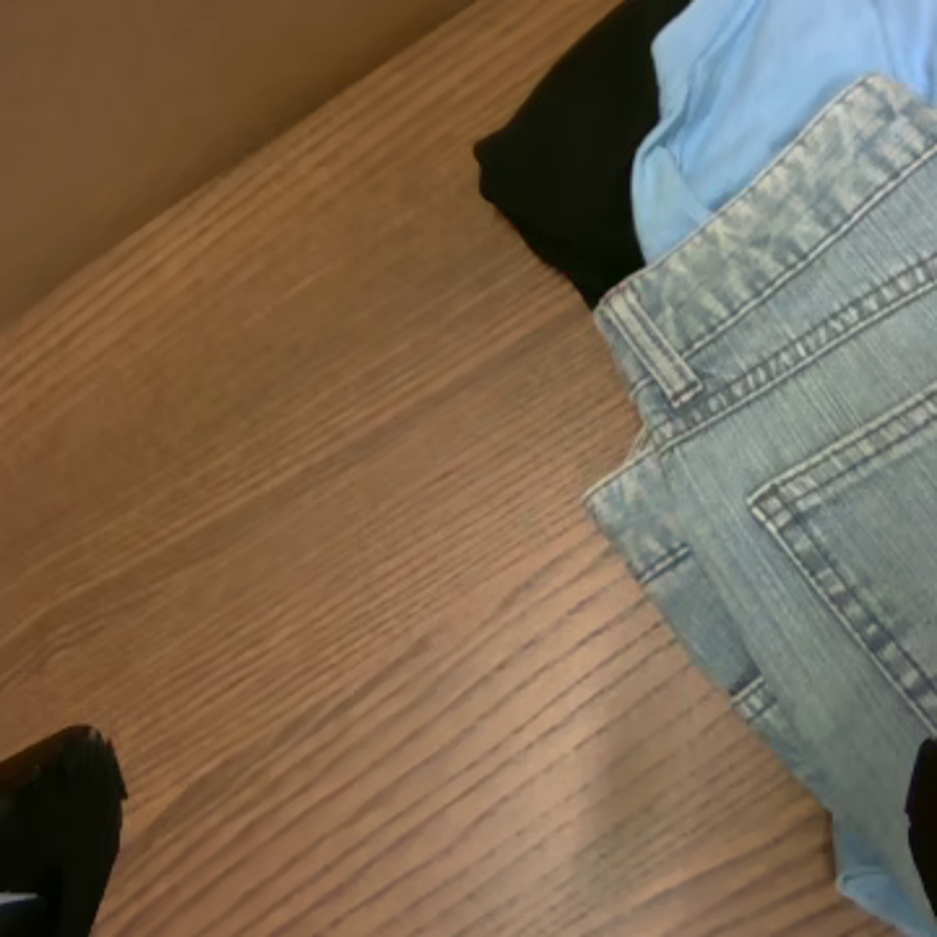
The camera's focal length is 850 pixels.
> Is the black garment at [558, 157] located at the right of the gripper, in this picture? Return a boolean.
true
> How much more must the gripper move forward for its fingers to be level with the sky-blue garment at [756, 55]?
roughly 11.0 inches
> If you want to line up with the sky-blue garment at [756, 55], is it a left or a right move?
right
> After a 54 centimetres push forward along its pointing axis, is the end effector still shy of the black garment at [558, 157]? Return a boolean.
false
